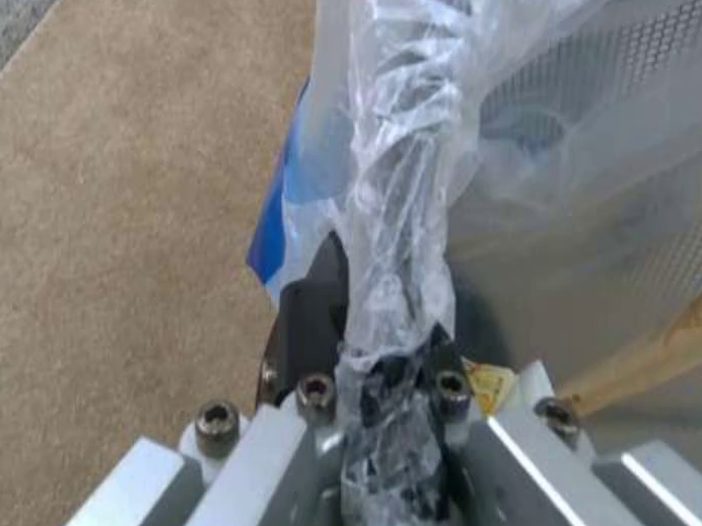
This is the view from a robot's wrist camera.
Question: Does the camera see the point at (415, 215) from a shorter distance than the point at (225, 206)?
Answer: Yes

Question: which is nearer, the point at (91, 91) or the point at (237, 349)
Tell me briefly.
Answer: Looks like the point at (237, 349).

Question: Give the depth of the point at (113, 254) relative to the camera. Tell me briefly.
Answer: Somewhere near 431 millimetres.

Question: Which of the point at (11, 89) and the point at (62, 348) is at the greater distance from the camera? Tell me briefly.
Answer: The farther one is the point at (11, 89).

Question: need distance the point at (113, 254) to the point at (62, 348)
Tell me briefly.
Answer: About 76 millimetres apart.

